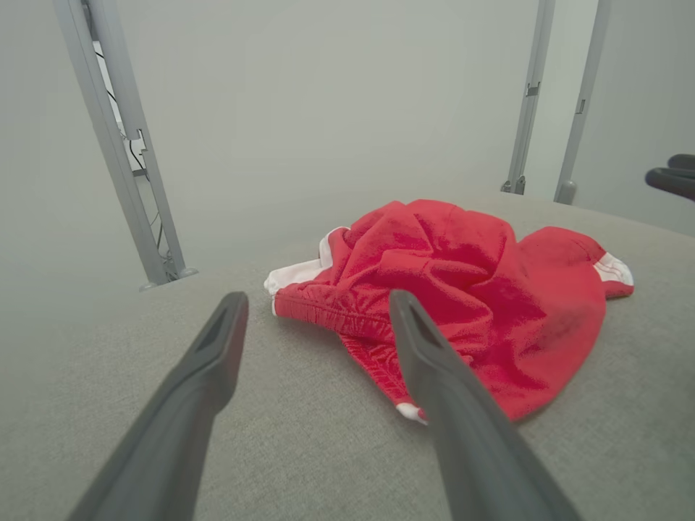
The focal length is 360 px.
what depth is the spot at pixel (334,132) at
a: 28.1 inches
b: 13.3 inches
a

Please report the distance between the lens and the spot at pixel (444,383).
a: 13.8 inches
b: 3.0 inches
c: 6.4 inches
b

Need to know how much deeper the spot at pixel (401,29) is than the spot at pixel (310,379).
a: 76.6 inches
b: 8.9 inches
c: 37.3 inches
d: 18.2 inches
d

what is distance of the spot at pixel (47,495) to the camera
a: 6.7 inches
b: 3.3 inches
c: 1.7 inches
a

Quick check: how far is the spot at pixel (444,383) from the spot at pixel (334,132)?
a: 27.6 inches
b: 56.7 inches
a

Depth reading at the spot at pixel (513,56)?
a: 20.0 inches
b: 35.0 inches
b

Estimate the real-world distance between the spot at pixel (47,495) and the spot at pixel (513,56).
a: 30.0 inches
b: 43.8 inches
b

